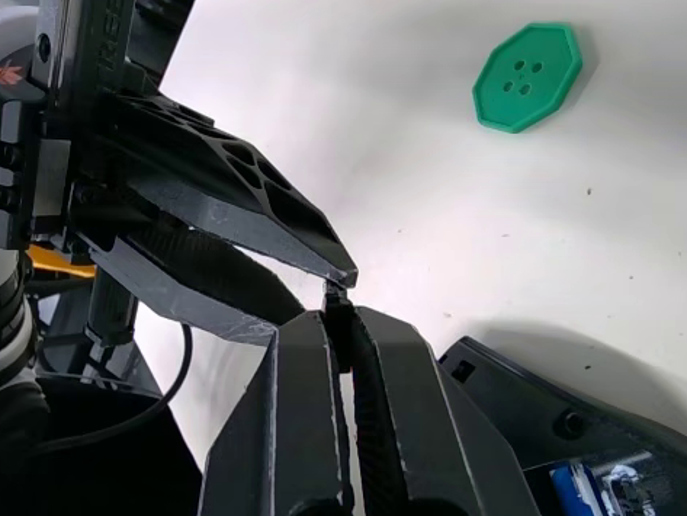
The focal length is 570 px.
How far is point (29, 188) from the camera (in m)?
0.132
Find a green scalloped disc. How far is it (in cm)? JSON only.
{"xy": [523, 77], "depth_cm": 23.1}
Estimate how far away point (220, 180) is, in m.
0.116
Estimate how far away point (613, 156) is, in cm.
20.0
